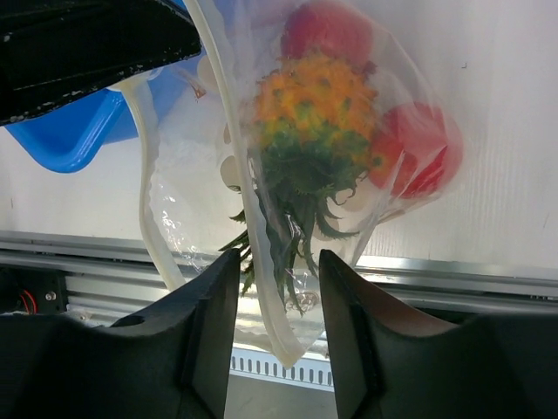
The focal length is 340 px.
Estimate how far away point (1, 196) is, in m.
0.485
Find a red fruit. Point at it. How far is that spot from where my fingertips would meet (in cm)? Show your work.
Where the fingertips would meet: pixel (278, 257), depth ≈ 14.9 cm
Red fruit: pixel (328, 26), depth ≈ 32.3 cm
Ahead = object depth − fingertip depth = 32.3 − 14.9 = 17.4 cm
Right of the fingertips ≈ 4.5 cm
Down from the fingertips ≈ -19.7 cm
Total distance = √(ahead² + right² + down²) = √(17.4² + 4.5² + (-19.7)²) = 26.7 cm
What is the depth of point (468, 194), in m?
0.328
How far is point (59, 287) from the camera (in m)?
0.474
